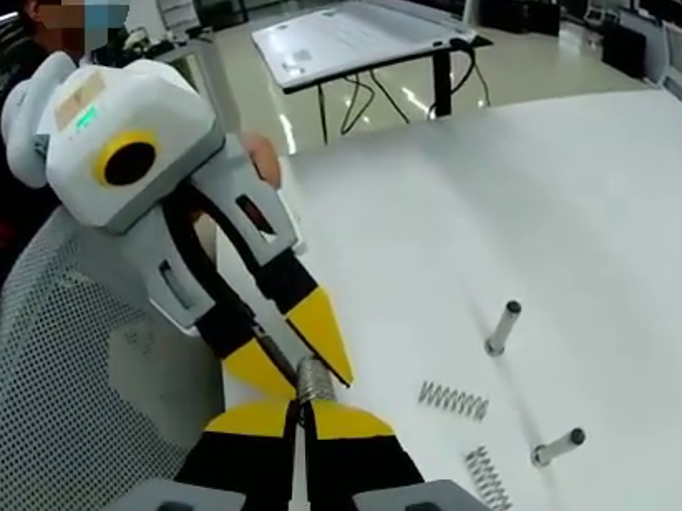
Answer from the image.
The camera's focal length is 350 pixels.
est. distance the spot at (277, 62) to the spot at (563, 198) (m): 0.394
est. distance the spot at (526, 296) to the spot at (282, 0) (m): 5.742
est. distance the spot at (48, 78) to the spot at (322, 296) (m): 0.158
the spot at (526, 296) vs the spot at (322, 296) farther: spot at (526, 296)
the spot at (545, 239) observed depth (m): 0.325
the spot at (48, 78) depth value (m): 0.094
